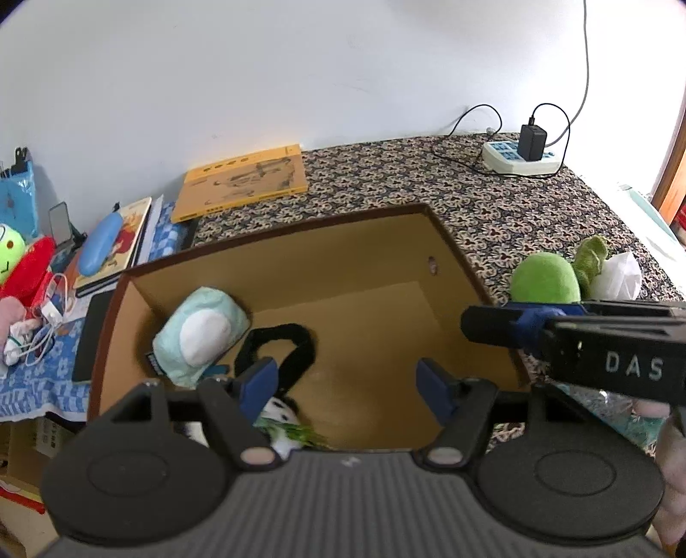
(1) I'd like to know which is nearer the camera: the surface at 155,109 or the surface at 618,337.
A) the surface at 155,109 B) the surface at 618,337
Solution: B
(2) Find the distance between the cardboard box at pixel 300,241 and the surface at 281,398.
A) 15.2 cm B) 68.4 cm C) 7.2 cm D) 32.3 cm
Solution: A
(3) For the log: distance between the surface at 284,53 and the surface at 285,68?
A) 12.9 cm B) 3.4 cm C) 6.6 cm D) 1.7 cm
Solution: B
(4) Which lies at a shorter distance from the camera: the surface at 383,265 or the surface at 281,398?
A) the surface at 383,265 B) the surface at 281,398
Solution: B
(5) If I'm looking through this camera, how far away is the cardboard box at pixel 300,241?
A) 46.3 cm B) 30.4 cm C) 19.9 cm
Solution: B
